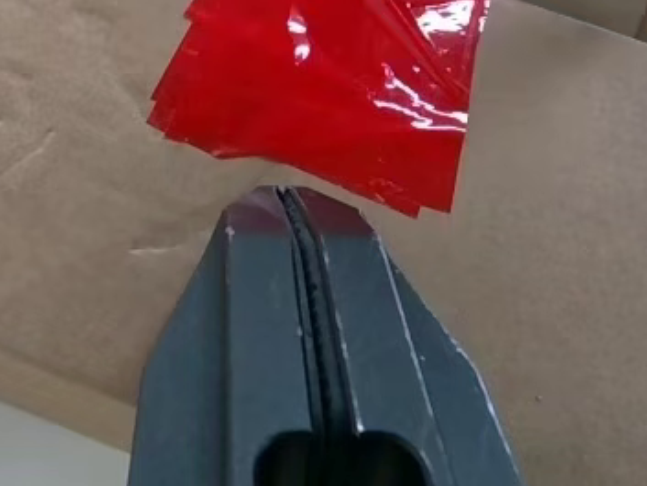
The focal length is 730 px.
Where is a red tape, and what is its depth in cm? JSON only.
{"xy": [321, 61], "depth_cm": 11.8}
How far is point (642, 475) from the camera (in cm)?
9.1
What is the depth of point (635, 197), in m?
0.114
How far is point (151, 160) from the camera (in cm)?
10.8
